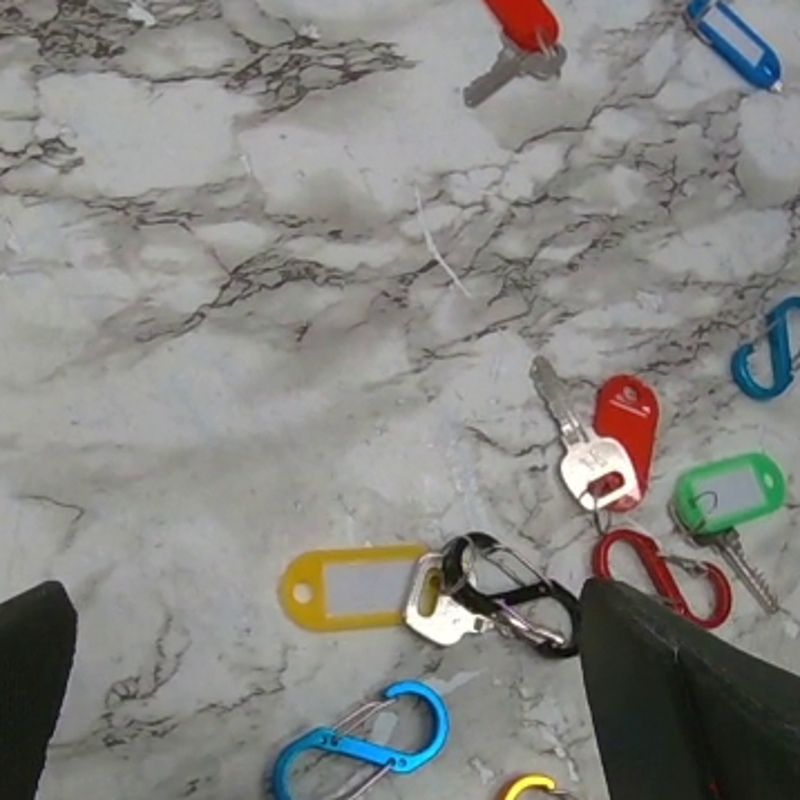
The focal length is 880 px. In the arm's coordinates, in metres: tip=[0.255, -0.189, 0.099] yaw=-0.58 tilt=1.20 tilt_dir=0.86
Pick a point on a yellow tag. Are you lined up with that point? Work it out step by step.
Yellow tag: pixel (338, 586)
Spot straight below the gripper: (228, 659)
Gap right in the picture ≈ 0.029 m
Gap up in the picture ≈ 0.021 m
Picture right, in the arm's axes = (cos(yaw), sin(yaw)) = (cos(-0.58), sin(-0.58)) = (0.836, -0.548)
Picture up, in the arm's axes = (-sin(yaw), cos(yaw)) = (0.548, 0.836)
Move = gap right × picture right + gap up × picture up = 0.029 × (0.836, -0.548) + 0.021 × (0.548, 0.836) = (0.036, 0.002) m
New position = tip + move = (0.255, -0.189) + (0.036, 0.002) = (0.291, -0.187) m
Length of the move = √(0.036² + 0.002²) = 0.036 m
Lined up (within 0.02 m)? 0.036 ≥ 0.02, so no
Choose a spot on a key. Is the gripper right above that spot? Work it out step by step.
Key: pixel (595, 459)
Spot straight below the gripper: (228, 659)
Gap right in the picture ≈ 0.115 m
Gap up in the picture ≈ 0.068 m
Picture right, in the arm's axes = (cos(yaw), sin(yaw)) = (cos(-0.58), sin(-0.58)) = (0.836, -0.548)
Picture up, in the arm's axes = (-sin(yaw), cos(yaw)) = (0.548, 0.836)
Move = gap right × picture right + gap up × picture up = 0.115 × (0.836, -0.548) + 0.068 × (0.548, 0.836) = (0.133, -0.006) m
New position = tip + move = (0.255, -0.189) + (0.133, -0.006) = (0.388, -0.195) m
Length of the move = √(0.133² + (-0.006)²) = 0.133 m
Lined up (within 0.02 m)? 0.133 ≥ 0.02, so no
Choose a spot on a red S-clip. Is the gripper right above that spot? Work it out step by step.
Red S-clip: pixel (644, 546)
Spot straight below the gripper: (228, 659)
Gap right in the picture ≈ 0.130 m
Gap up in the picture ≈ 0.039 m
Picture right, in the arm's axes = (cos(yaw), sin(yaw)) = (cos(-0.58), sin(-0.58)) = (0.836, -0.548)
Picture up, in the arm's axes = (-sin(yaw), cos(yaw)) = (0.548, 0.836)
Move = gap right × picture right + gap up × picture up = 0.130 × (0.836, -0.548) + 0.039 × (0.548, 0.836) = (0.130, -0.039) m
New position = tip + move = (0.255, -0.189) + (0.130, -0.039) = (0.385, -0.228) m
Length of the move = √(0.130² + (-0.039)²) = 0.136 m
Lined up (within 0.02 m)? 0.136 ≥ 0.02, so no
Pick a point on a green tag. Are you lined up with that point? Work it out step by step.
Green tag: pixel (725, 492)
Spot straight below the gripper: (228, 659)
Gap right in the picture ≈ 0.167 m
Gap up in the picture ≈ 0.061 m
Picture right, in the arm's axes = (cos(yaw), sin(yaw)) = (cos(-0.58), sin(-0.58)) = (0.836, -0.548)
Picture up, in the arm's axes = (-sin(yaw), cos(yaw)) = (0.548, 0.836)
Move = gap right × picture right + gap up × picture up = 0.167 × (0.836, -0.548) + 0.061 × (0.548, 0.836) = (0.173, -0.041) m
New position = tip + move = (0.255, -0.189) + (0.173, -0.041) = (0.428, -0.230) m
Length of the move = √(0.173² + (-0.041)²) = 0.178 m
Lined up (within 0.02 m)? 0.178 ≥ 0.02, so no
